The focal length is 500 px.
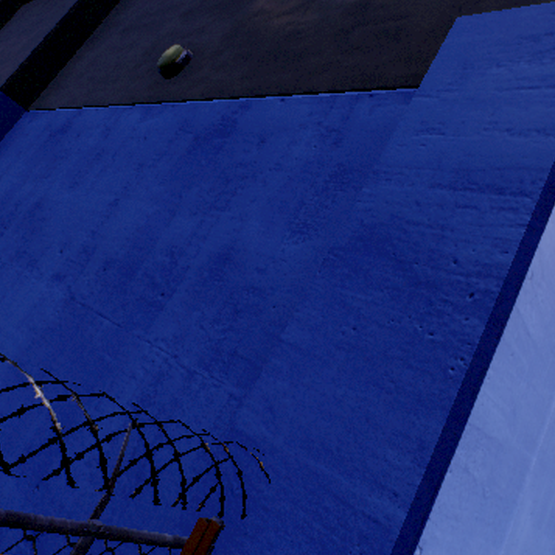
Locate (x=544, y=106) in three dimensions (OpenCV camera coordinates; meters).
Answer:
(1.18, -0.76, 2.01)

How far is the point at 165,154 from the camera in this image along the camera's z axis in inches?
211

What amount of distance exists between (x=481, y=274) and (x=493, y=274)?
0.05 m

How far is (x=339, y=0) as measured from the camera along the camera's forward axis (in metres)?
4.84

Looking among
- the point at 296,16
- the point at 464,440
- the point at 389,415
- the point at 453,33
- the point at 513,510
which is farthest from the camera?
the point at 296,16

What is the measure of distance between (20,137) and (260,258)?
23.5ft

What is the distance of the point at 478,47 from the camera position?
2.48 meters

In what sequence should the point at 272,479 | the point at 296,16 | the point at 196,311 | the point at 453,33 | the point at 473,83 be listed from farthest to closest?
1. the point at 296,16
2. the point at 196,311
3. the point at 453,33
4. the point at 473,83
5. the point at 272,479

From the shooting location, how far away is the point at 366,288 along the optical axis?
7.04ft

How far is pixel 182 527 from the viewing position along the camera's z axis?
2.13 metres

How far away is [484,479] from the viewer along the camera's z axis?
72.2 inches

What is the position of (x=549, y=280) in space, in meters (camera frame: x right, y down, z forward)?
(1.14, 0.01, 1.92)

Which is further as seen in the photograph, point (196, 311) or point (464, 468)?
point (196, 311)

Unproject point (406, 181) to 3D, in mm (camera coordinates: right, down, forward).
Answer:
(630, -465, 2315)

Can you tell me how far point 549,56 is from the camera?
2136mm

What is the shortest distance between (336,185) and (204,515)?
7.18 feet

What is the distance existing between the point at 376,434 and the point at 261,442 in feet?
1.74

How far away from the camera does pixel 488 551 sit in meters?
2.01

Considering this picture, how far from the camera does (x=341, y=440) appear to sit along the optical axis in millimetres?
1860

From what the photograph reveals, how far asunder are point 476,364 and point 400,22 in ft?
11.1

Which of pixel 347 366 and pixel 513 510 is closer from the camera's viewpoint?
pixel 347 366

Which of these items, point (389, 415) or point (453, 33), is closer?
point (389, 415)

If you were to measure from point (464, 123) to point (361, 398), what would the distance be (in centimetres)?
139
